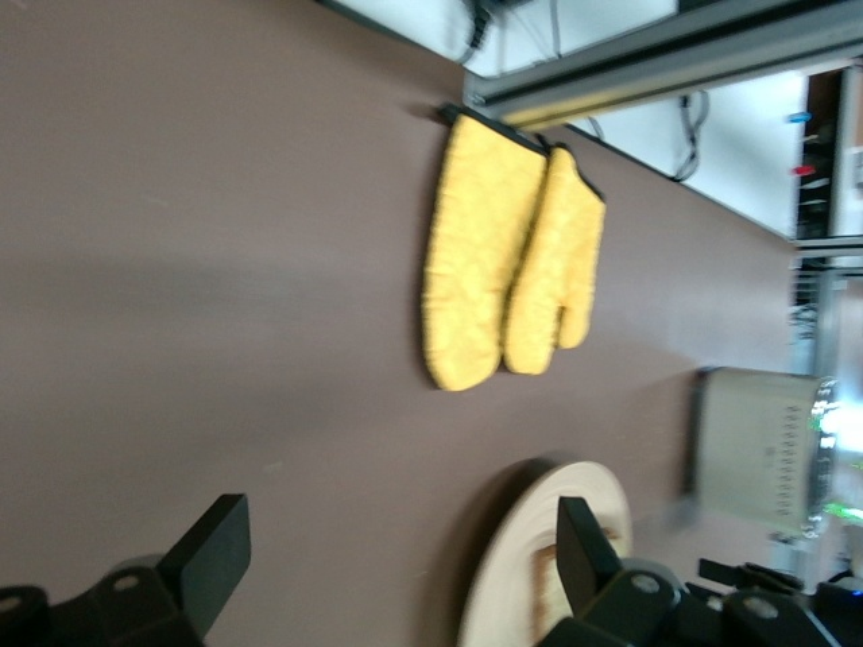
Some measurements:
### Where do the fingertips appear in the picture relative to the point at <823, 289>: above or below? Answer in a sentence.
The fingertips appear below the point at <823, 289> in the picture.

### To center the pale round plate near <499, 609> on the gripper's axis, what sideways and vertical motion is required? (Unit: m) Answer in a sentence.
In the end effector's frame, pointing the fingers straight at the pale round plate near <499, 609> calls for a shift of 0.073 meters to the right and 0.245 meters down.

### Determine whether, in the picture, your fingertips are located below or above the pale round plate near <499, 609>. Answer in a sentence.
In the picture, the fingertips are above the pale round plate near <499, 609>.

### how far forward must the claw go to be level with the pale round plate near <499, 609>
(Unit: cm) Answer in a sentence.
Moving straight along its axis, the tool tip reaches the level of the pale round plate near <499, 609> after 32.9 centimeters.

